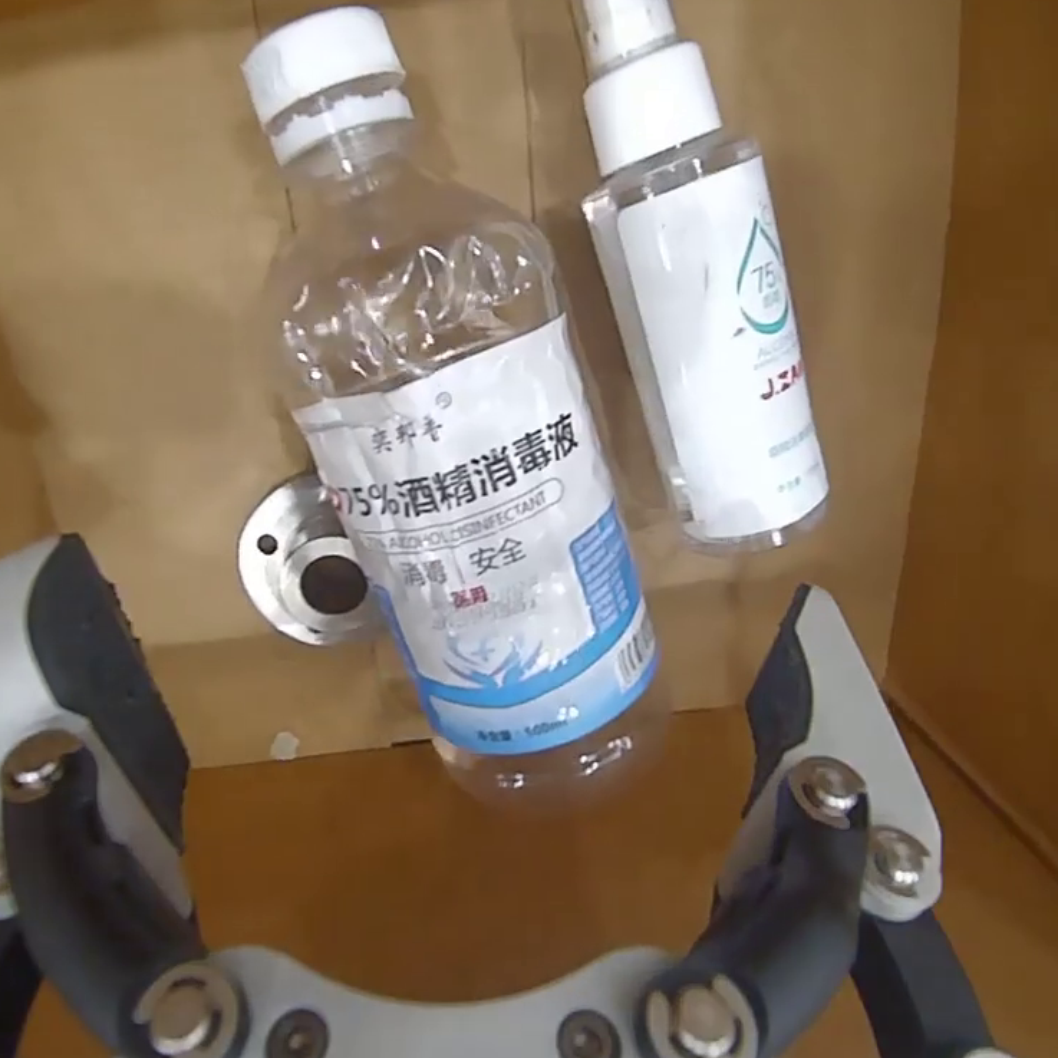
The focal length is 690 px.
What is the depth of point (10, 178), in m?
0.170
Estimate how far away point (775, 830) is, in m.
0.079
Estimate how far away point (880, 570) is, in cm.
22.2
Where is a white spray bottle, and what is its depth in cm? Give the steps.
Location: (705, 267)
Edges: (598, 256), (773, 205)
Span in the image = √((773 − 598)² + (256 − 205)²) = 182 px
Physical span ≈ 3.9 cm
Depth = focal length × physical span / span in the image = 690 × 3.9 / 182 = 14.8 cm
